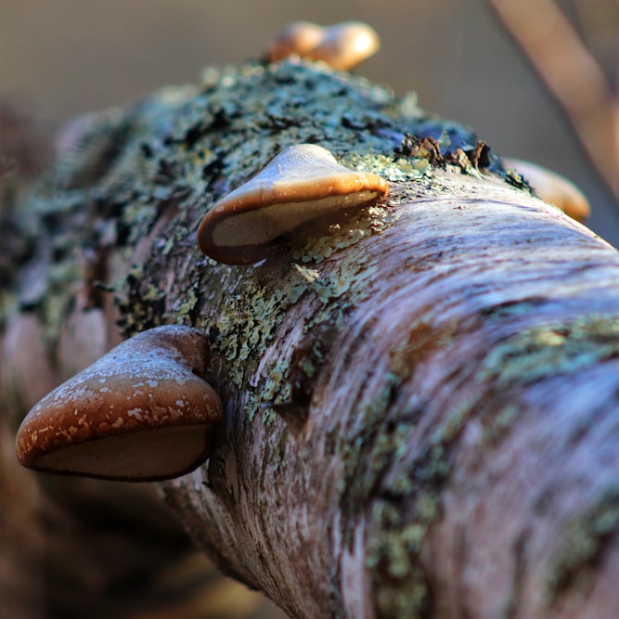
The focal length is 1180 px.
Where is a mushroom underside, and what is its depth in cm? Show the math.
Position in the image: (133, 455)
Endpoints: (31, 466), (209, 445)
Apparent size = √((209 - 31)² + (466 - 445)²) = 179 px
Actual size ≈ 5.2 cm
Depth = focal length · actual size / apparent size = 1180 · 5.2 / 179 = 34.3 cm
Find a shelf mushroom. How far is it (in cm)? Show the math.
Position in the image: (129, 412)
Endpoints: (18, 458), (203, 380)
Apparent size = √((203 - 18)² + (458 - 380)²) = 201 px
Actual size ≈ 5.7 cm
Depth = focal length · actual size / apparent size = 1180 · 5.7 / 201 = 33.5 cm
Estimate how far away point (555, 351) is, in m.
0.277
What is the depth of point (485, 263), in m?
0.310
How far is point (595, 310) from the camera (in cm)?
28.5
